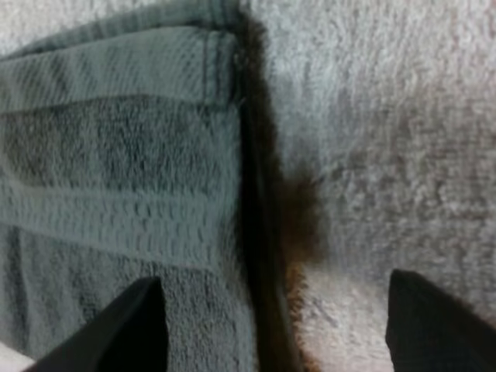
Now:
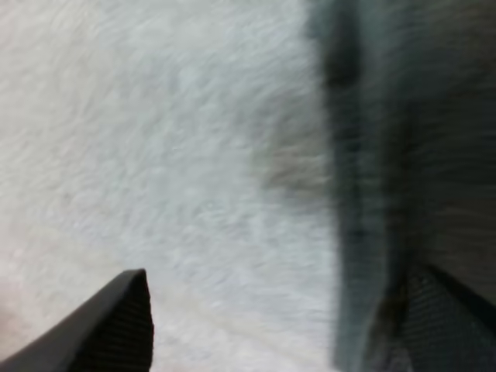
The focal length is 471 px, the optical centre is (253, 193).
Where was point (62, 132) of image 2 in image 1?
out of view
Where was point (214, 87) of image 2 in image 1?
out of view
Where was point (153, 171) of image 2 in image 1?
out of view
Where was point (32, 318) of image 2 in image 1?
out of view
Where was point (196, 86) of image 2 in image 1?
out of view
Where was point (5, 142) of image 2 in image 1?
out of view
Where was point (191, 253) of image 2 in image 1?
out of view
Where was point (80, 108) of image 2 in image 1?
out of view
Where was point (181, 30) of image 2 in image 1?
out of view
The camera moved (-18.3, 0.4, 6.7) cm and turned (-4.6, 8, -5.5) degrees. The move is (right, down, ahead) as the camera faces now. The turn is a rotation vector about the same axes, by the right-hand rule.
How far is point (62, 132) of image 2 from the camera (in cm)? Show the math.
Match in image 1: out of view, so can't triangulate
Depth ≈ 21.8 cm
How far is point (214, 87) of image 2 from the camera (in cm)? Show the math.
Match in image 1: out of view, so can't triangulate
Depth ≈ 16.9 cm
